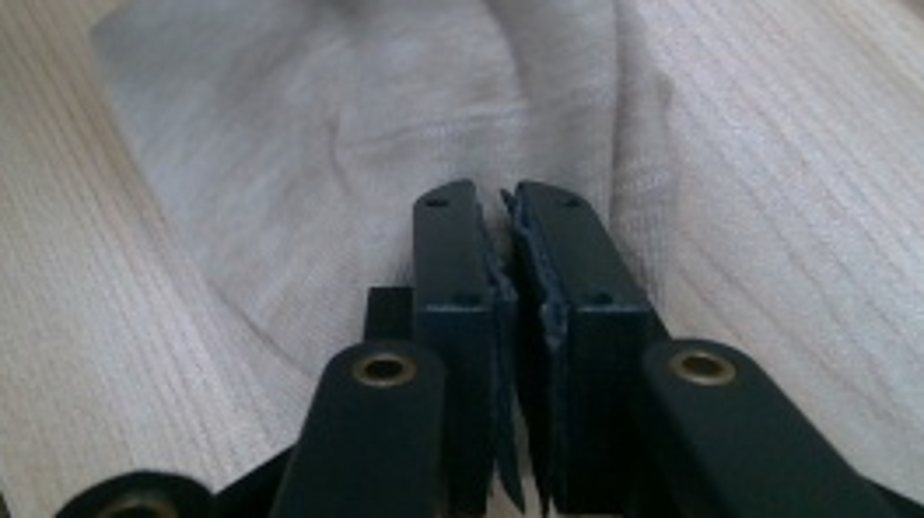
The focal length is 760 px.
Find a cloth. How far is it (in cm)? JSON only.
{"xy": [453, 68], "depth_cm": 12.7}
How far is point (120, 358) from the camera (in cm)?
12.9
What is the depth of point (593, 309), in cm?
6.6
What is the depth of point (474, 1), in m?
0.14
